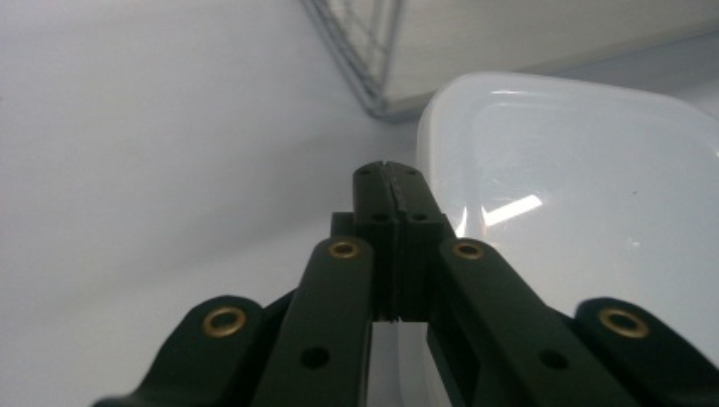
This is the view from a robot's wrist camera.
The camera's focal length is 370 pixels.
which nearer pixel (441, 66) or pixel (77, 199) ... pixel (77, 199)
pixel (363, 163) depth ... 7 inches
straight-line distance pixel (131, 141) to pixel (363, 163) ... 4 inches
